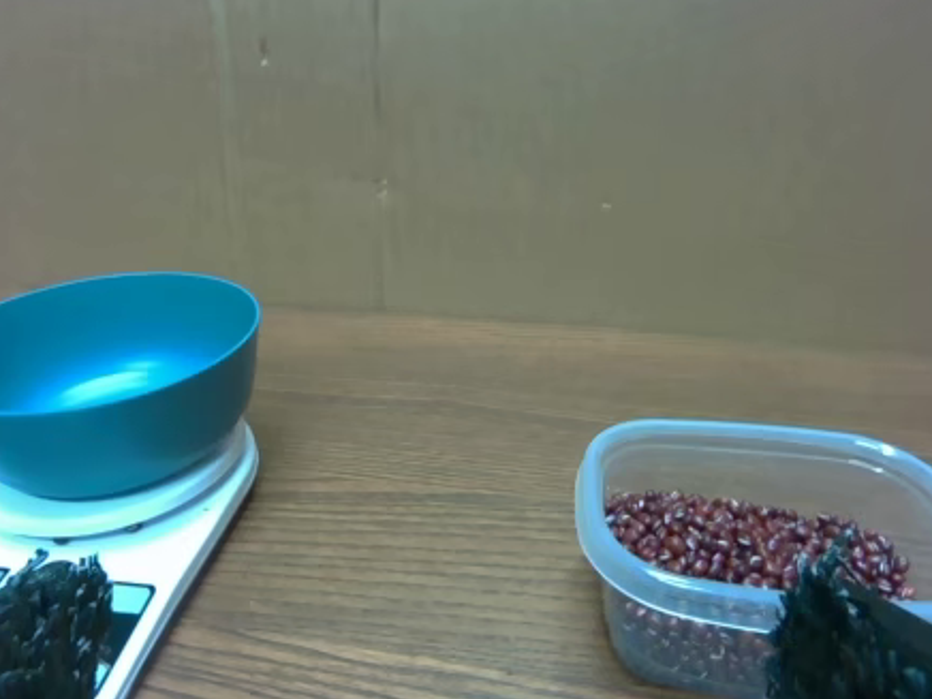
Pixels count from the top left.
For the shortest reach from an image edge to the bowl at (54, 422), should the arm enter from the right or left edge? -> left
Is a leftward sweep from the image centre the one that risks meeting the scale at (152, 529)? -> yes
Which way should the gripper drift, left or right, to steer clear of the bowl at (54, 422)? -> right
